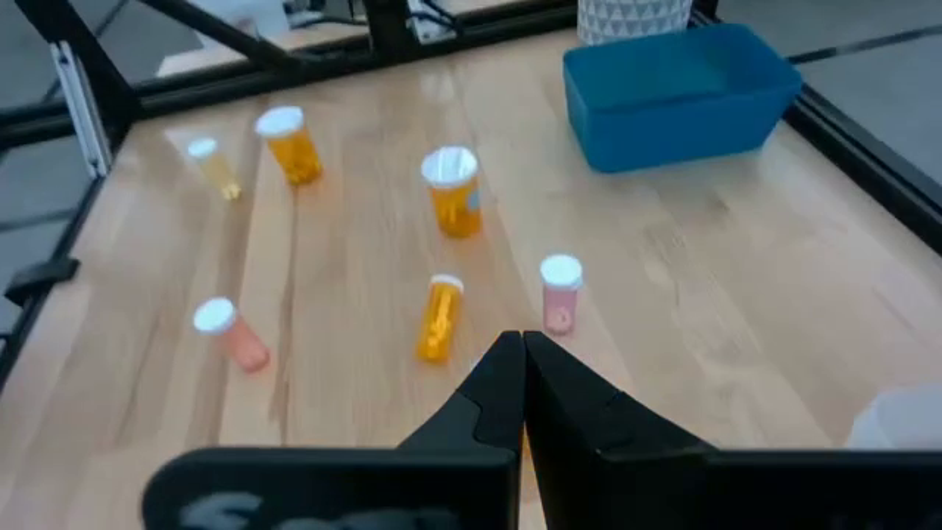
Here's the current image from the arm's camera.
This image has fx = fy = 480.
how far to the cap at x=449, y=164 from the fingertips
(Unit: meters) Roughly is fine. Reply in plain English.
=> About 0.29 metres from the cap at x=449, y=164.
Ignoring left-right and up-down, how far ahead of the fingers along the approach axis is the small pale bottle at x=217, y=318? (Unit: meters) Roughly is fine. Reply in plain English.
=> 0.18 metres from the fingertips.
Which way to the small pale bottle at x=217, y=318 from the tool tip, left or right? Reply in plain English.
=> It's left for the small pale bottle at x=217, y=318.
